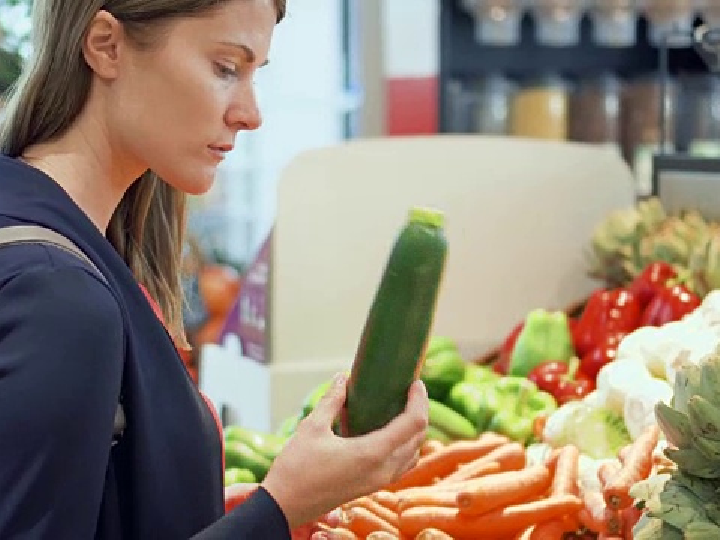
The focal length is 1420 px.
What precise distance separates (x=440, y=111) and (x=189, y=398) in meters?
4.40

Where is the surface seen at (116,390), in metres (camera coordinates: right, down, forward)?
(-0.23, 0.11, 1.31)

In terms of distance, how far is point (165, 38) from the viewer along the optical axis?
1.44 m

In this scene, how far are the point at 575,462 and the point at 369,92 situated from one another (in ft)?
14.9

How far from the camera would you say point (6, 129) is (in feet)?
4.92

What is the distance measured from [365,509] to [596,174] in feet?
5.50

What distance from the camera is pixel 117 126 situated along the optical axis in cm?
147

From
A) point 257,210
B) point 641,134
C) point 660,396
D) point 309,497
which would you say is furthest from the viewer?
point 257,210

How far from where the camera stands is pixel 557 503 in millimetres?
2237

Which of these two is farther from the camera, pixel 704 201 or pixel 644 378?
pixel 704 201

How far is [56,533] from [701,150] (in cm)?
452

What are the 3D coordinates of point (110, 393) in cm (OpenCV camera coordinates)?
(-23, 11, 130)

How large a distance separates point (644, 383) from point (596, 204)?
4.02ft

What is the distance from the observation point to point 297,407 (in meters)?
3.44

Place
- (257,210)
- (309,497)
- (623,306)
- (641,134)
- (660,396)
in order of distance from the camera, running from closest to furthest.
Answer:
(309,497) → (660,396) → (623,306) → (641,134) → (257,210)

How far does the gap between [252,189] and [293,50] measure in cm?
74

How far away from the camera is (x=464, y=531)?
7.42 ft

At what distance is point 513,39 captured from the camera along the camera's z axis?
5.77 meters

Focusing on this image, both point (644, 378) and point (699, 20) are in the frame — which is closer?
point (644, 378)

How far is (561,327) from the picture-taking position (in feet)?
10.4

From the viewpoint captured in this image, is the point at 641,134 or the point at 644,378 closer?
the point at 644,378

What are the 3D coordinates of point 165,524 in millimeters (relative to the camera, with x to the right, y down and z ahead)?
(-193, 252, 1403)

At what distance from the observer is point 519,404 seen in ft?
9.27
